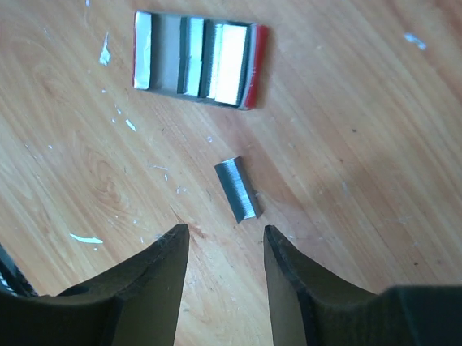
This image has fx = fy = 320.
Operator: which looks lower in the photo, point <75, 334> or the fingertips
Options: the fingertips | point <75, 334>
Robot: point <75, 334>
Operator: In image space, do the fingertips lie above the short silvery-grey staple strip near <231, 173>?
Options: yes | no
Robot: no
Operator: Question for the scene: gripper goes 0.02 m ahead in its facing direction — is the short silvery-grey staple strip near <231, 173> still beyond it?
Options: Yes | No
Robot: Yes
